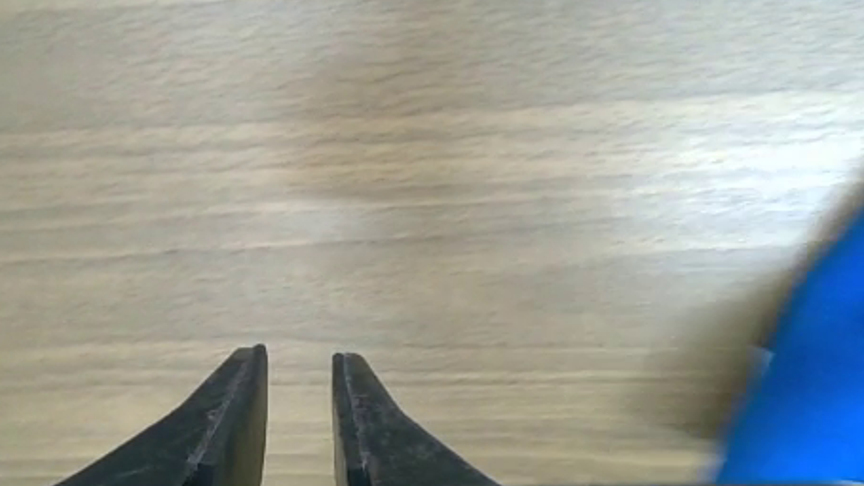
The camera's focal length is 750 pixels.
Could you estimate how far the blue cloth at <838, 405> is from the fingertips of the gripper?
Options: 17.1 centimetres | 7.8 centimetres
-> 17.1 centimetres
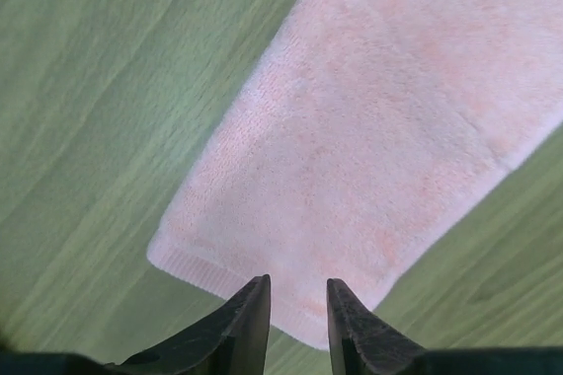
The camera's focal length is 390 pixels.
Could you estimate how far the pink towel at <383, 112> is from the fingertips of the gripper?
Options: 9.3 centimetres | 18.6 centimetres
-> 9.3 centimetres
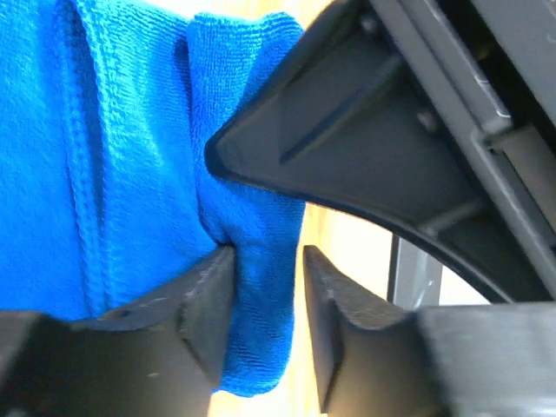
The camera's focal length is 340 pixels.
Could you estimate how far the blue cloth at <118, 89> is from the fingertips of the gripper?
Options: 2.5 centimetres | 4.6 centimetres | 8.4 centimetres | 15.3 centimetres
-> 8.4 centimetres
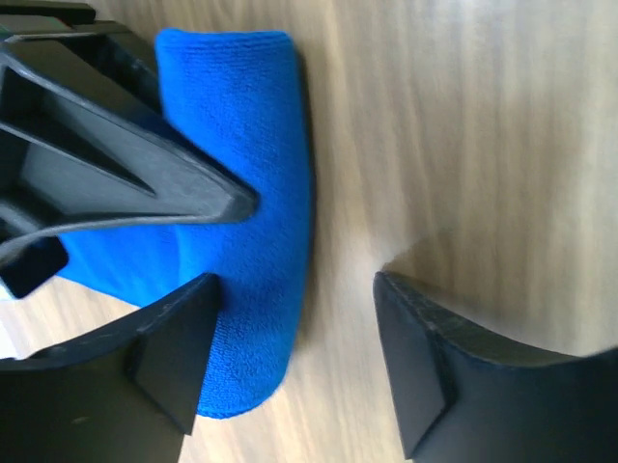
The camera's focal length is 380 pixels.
Could you estimate how far the blue cloth at <230, 86> is from the fingertips of the gripper?
Options: 7.4 centimetres | 15.4 centimetres
-> 7.4 centimetres
